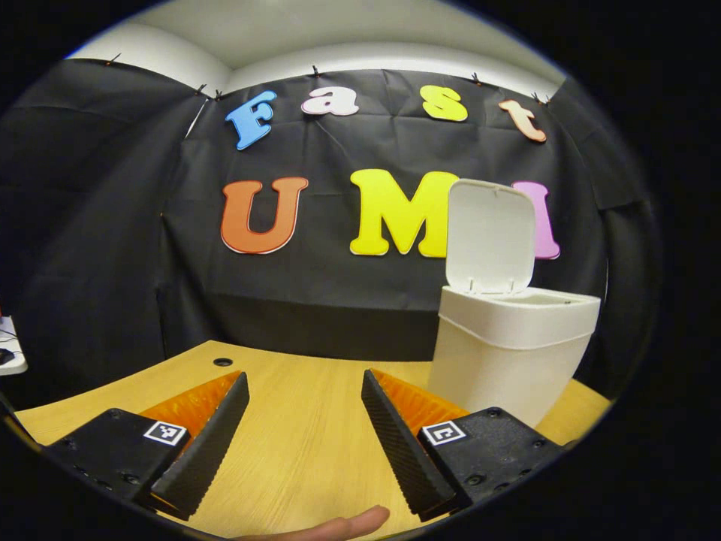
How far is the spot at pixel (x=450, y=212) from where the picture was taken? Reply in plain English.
Roughly 13 inches from the viewpoint.
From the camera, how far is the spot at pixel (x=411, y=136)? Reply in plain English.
Around 28 inches.
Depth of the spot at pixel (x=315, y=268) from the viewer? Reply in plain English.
25 inches.
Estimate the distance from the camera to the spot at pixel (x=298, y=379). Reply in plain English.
That's 18 inches.
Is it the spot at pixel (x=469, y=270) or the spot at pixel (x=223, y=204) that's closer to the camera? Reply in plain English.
Should be the spot at pixel (x=469, y=270).
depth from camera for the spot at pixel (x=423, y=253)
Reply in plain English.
It's about 26 inches away.
